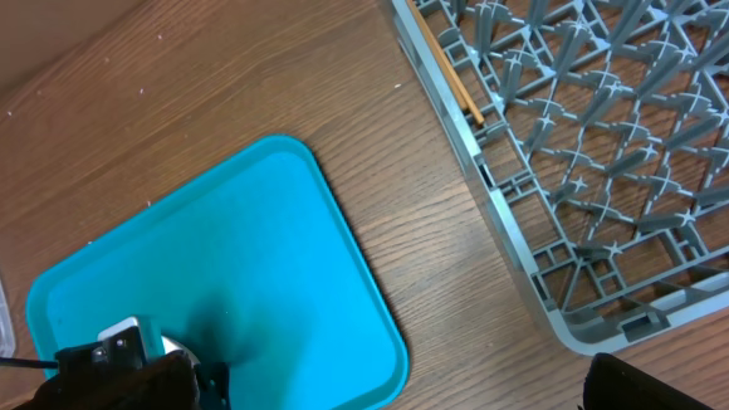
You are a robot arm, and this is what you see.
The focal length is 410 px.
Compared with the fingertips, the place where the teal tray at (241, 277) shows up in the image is higher.
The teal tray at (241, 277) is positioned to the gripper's left.
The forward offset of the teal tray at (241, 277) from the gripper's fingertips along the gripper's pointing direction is 0.31 meters.
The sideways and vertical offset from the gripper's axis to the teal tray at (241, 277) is 0.16 meters to the left and 0.17 meters down.
